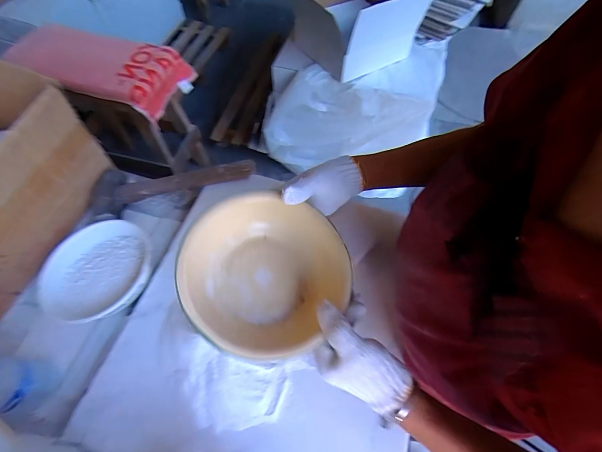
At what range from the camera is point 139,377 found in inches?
16.90

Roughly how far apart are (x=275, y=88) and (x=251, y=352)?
1.54 metres

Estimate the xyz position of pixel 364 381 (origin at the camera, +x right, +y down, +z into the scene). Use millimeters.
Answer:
(63, 153, 308)

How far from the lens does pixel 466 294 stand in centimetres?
29.4

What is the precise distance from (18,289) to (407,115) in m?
1.42

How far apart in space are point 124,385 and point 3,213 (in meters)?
0.30

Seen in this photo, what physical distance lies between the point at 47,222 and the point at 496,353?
0.67 metres

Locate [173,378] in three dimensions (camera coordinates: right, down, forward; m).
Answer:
(-0.175, 0.209, 0.428)

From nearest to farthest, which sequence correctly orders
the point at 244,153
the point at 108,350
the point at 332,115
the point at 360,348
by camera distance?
the point at 360,348 → the point at 108,350 → the point at 332,115 → the point at 244,153

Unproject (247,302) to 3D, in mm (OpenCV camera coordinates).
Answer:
(-64, 91, 371)

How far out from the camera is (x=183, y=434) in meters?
0.40

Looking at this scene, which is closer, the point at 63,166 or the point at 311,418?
the point at 311,418

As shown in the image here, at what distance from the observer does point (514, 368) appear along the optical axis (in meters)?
0.22

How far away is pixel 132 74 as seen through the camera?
120.5 centimetres

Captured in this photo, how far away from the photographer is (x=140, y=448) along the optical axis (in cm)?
39.4

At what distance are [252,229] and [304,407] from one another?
25.2 centimetres

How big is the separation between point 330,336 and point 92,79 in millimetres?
1370

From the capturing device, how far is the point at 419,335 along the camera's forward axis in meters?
0.39

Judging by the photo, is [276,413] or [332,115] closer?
[276,413]

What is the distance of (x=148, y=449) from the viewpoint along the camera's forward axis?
0.39m

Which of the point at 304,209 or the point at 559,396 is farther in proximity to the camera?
the point at 304,209

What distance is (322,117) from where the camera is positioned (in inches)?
61.21

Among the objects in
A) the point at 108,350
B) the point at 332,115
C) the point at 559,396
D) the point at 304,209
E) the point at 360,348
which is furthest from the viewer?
the point at 332,115
